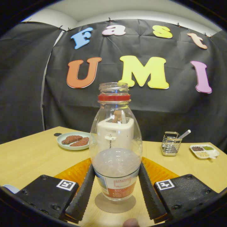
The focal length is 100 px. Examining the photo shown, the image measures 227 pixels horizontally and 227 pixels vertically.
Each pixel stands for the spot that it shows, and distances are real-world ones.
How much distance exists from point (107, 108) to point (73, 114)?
0.758 meters

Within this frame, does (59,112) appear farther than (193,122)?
Yes

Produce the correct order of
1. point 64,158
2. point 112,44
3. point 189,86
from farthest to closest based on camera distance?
point 112,44 → point 189,86 → point 64,158

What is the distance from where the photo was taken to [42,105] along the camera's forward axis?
915mm

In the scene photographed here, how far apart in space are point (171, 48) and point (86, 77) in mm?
732

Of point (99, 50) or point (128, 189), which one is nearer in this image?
point (128, 189)

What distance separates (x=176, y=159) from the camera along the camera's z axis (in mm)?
311

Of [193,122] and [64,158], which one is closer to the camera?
[64,158]

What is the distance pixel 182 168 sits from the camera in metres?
0.248

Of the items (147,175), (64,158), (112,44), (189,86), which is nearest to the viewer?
(147,175)

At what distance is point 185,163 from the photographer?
273 mm

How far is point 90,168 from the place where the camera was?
0.346 ft

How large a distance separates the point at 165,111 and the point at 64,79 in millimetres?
869

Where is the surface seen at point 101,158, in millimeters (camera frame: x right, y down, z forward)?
(-12, 51, 93)

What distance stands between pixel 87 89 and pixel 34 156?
0.616m

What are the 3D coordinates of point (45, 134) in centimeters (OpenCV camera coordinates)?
(-42.6, 14.7, 53.5)

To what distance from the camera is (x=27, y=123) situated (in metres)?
0.752

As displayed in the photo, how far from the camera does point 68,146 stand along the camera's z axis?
387mm

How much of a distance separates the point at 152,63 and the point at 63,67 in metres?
0.789

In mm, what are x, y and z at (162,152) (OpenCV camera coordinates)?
(200, 180, 358)

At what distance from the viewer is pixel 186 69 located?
20.53 inches

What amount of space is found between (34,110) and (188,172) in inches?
49.10

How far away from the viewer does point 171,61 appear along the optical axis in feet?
1.827
